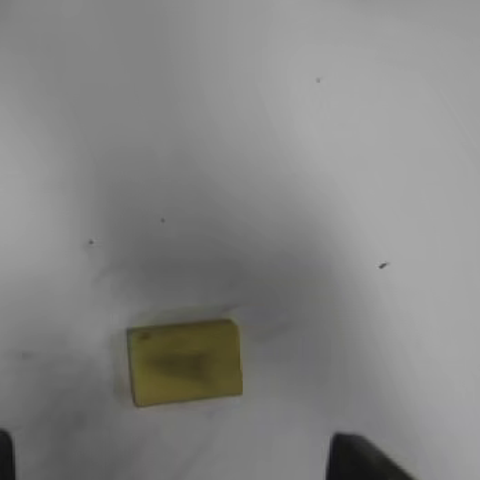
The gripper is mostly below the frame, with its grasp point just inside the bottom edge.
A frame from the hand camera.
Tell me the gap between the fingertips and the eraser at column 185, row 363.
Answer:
The eraser at column 185, row 363 is 7.3 centimetres away.
